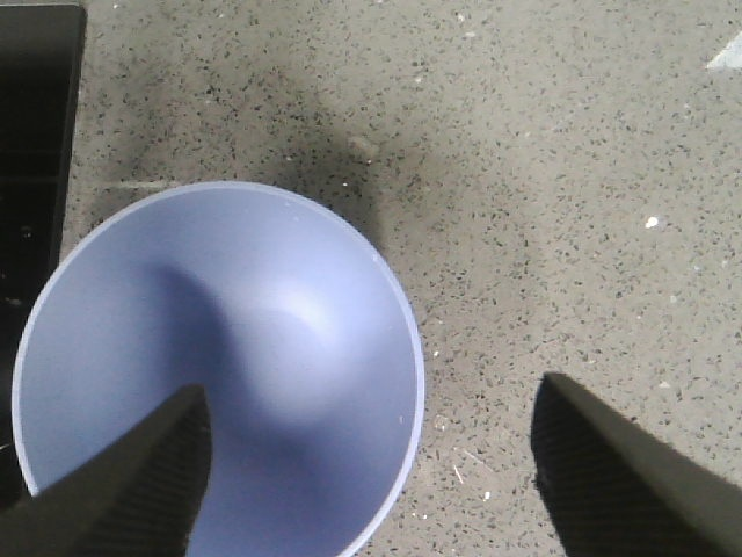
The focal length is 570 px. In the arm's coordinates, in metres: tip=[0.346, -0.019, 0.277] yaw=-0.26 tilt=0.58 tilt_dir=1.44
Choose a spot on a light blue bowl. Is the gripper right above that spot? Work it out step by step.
Light blue bowl: at (220, 373)
Where the gripper would land: (399, 407)
Offset right in the picture ≈ -0.086 m
Offset up in the picture ≈ 0.016 m
Picture right, in the arm's axes = (cos(yaw), sin(yaw)) = (cos(-0.26), sin(-0.26)) = (0.966, -0.257)
Picture up, in the arm's axes = (-sin(yaw), cos(yaw)) = (0.257, 0.966)
Move = offset right * picture right + offset up * picture up = -0.086 * (0.966, -0.257) + 0.016 * (0.257, 0.966) = (-0.079, 0.038) m
Target = tip + move = (0.346, -0.019) + (-0.079, 0.038) = (0.267, 0.019) m
Distance to move = sqrt((-0.079)^2 + 0.038^2) = 0.088 m
Lined up (within 0.02 m)? 0.088 >= 0.02, so no
